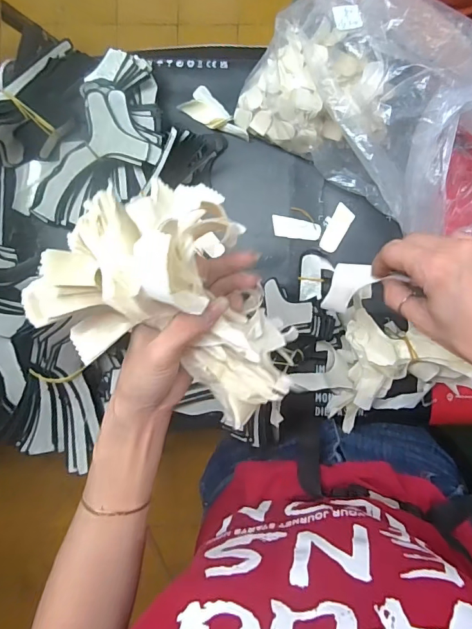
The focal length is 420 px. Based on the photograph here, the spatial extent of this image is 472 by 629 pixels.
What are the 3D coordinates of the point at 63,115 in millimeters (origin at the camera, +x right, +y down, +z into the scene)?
(-232, -274, 559)

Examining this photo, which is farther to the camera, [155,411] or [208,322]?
[155,411]

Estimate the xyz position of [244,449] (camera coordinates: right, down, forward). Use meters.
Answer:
(0.015, 0.160, 0.550)

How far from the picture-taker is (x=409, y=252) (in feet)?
0.883

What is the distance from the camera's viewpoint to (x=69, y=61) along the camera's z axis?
0.545 m

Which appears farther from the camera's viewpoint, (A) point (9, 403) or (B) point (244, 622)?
(A) point (9, 403)

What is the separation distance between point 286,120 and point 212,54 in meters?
0.163

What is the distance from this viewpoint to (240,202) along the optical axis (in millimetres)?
575

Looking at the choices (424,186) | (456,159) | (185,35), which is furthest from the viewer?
(185,35)

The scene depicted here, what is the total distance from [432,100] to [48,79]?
1.611 feet

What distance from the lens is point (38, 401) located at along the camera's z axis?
0.523 metres

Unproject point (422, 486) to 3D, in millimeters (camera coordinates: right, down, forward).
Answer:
(195, 172, 442)

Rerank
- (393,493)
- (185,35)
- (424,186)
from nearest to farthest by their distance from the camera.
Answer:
(424,186), (393,493), (185,35)

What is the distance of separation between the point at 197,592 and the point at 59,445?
330 millimetres

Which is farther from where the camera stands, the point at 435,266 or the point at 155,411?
the point at 155,411

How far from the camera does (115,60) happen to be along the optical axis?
1.705 ft

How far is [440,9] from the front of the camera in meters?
0.414

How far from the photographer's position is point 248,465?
1.561 ft

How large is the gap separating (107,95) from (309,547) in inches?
19.76

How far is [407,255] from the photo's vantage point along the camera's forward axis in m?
0.269

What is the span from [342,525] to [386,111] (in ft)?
1.187

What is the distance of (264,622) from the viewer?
24.7 centimetres

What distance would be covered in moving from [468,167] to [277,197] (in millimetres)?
267
